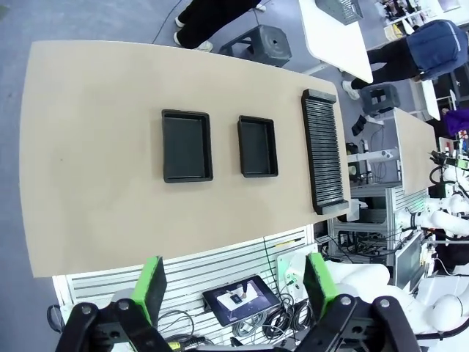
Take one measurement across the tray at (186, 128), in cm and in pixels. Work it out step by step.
Physical span ≈ 12.9 cm
Edges: (163, 146), (210, 145)
Span in the image = √((210 - 163)² + (146 - 145)²) = 47 px
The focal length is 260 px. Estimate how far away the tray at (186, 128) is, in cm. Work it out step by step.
Distance from the camera = focal length × physical span / span in the image = 260 × 12.9 / 47 = 71.4 cm
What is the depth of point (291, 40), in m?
2.275
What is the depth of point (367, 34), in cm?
348.2
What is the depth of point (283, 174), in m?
0.901
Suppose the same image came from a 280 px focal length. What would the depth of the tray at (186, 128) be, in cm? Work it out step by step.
Distance from the camera = focal length × physical span / span in the image = 280 × 12.9 / 47 = 76.9 cm
